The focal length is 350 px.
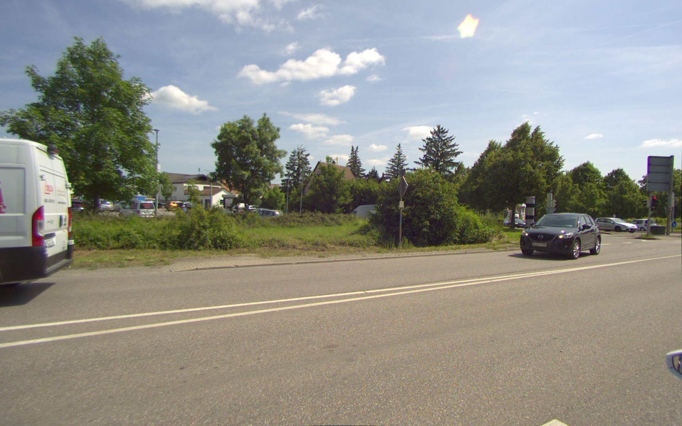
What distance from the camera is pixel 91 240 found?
18.6ft

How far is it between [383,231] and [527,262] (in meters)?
10.4

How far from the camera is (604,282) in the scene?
7.92 meters

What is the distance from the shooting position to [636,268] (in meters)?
9.98

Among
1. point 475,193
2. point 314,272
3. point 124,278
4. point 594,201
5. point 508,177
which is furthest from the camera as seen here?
point 594,201

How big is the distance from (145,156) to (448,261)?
1711 centimetres

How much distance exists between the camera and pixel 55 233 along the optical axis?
17.9 ft

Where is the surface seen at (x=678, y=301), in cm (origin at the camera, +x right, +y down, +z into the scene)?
(601, 148, 628)

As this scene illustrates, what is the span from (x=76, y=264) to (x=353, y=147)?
226 feet

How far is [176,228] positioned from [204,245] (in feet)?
4.17

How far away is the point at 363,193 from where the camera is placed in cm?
5175

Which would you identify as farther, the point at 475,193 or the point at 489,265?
the point at 475,193

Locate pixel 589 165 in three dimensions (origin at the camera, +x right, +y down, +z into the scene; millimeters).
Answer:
(56140, -10948, 79838)

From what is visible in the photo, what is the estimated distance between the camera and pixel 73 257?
5526mm

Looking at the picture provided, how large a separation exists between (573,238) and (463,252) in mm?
3973

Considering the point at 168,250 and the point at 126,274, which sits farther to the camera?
the point at 168,250

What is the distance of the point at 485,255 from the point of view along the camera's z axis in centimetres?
1264

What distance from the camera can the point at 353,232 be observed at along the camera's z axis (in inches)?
807

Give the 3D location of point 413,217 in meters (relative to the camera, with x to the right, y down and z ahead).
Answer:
(3.90, 0.08, 19.58)

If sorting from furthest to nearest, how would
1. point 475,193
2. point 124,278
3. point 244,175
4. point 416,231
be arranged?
point 475,193
point 244,175
point 416,231
point 124,278

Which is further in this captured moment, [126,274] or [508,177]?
[508,177]

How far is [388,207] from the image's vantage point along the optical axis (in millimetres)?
21131

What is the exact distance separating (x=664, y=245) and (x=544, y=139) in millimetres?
17380
